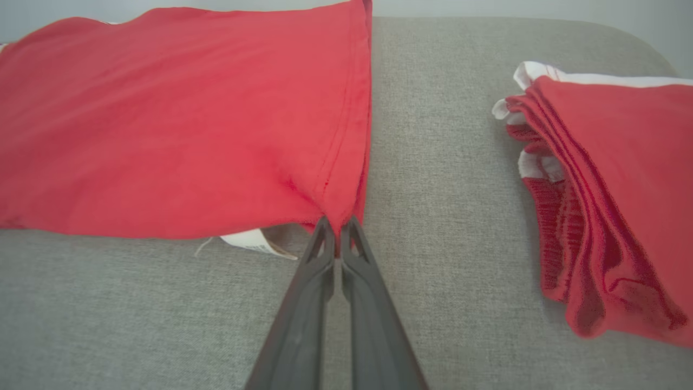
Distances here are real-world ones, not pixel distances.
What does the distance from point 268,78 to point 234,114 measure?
4.3 centimetres

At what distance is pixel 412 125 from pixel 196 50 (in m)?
0.194

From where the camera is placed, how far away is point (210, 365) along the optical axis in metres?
0.130

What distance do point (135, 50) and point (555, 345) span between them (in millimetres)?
376

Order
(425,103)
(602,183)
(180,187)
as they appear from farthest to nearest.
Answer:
(425,103), (180,187), (602,183)

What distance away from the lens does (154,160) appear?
172 mm

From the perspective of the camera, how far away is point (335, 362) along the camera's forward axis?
0.127 meters

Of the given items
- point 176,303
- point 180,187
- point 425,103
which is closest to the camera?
point 176,303

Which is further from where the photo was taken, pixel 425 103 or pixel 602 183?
pixel 425 103

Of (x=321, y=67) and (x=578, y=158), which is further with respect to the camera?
(x=321, y=67)

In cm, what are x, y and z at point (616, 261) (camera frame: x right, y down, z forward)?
(11.0, 1.9, 10.2)

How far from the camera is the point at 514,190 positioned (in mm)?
161

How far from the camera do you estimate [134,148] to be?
176mm

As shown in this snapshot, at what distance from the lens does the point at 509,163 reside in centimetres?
17.0

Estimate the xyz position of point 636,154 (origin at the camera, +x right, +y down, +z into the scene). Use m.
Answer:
(0.130, -0.027, 0.112)

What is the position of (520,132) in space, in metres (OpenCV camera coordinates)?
(0.110, -0.052, 0.165)

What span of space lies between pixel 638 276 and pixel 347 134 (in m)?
0.155

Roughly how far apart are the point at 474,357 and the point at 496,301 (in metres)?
0.030

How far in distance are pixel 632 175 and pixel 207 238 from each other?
213 mm

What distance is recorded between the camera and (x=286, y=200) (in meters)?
0.149

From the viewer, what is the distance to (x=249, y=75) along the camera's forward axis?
0.208 m

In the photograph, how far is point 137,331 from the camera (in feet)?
0.448

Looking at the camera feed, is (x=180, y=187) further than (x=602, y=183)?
Yes
